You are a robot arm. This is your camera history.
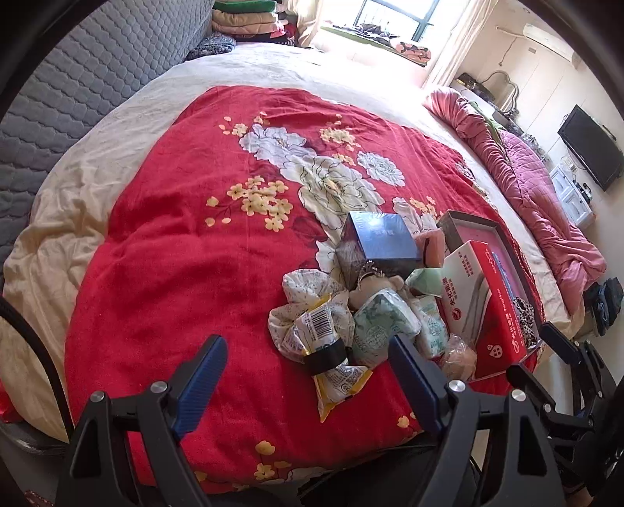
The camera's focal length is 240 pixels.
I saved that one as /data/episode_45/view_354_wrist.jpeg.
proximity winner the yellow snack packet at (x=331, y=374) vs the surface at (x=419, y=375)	The surface at (x=419, y=375)
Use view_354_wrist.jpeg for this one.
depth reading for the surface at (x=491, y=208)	489 millimeters
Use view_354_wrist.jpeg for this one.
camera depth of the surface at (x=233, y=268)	247 millimeters
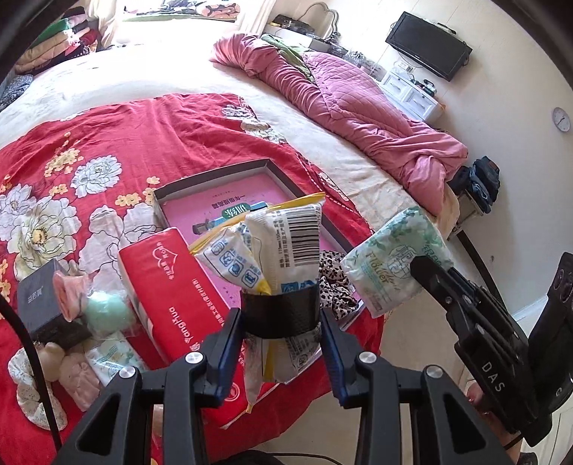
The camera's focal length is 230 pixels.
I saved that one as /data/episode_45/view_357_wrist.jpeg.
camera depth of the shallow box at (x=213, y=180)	357 millimeters
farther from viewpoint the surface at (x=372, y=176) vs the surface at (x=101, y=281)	The surface at (x=372, y=176)
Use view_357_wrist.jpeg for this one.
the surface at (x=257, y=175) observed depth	416 millimeters
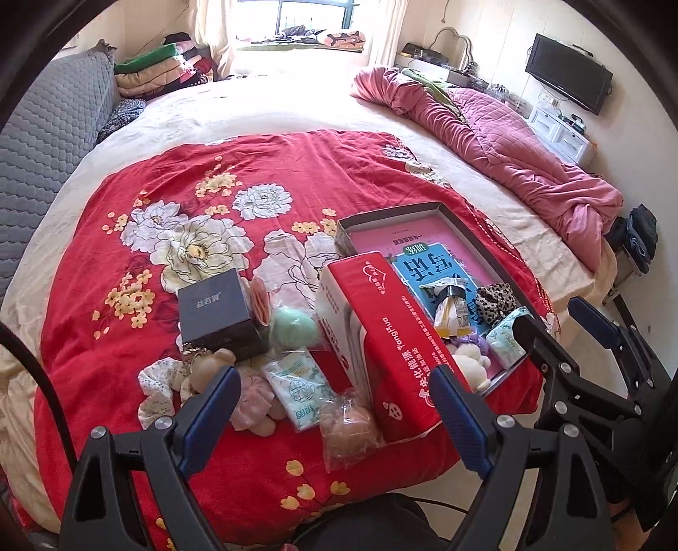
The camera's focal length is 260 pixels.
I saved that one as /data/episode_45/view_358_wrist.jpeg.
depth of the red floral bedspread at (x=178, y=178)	431 millimeters
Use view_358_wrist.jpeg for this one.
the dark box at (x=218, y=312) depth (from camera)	234 millimeters
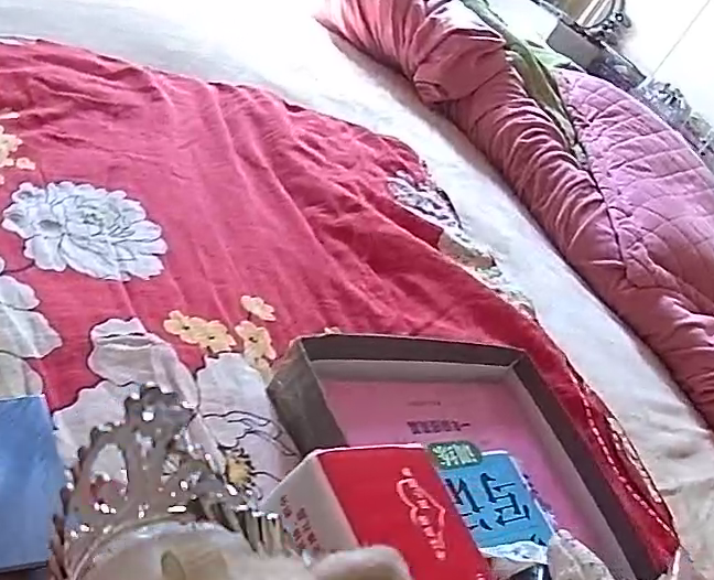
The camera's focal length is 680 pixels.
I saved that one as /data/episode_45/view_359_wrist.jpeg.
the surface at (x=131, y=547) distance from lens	72 millimeters
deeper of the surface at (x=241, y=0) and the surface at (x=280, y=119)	The surface at (x=241, y=0)
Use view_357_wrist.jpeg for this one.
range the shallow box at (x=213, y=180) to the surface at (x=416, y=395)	372 millimeters
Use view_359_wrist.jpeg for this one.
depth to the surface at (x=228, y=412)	343 millimeters
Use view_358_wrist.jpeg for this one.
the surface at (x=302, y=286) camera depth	326 millimeters
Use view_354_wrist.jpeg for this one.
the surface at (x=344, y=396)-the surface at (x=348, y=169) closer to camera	The surface at (x=344, y=396)
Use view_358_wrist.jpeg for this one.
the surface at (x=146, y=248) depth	340 millimeters
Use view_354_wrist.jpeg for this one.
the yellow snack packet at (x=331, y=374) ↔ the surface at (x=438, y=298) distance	209 millimeters
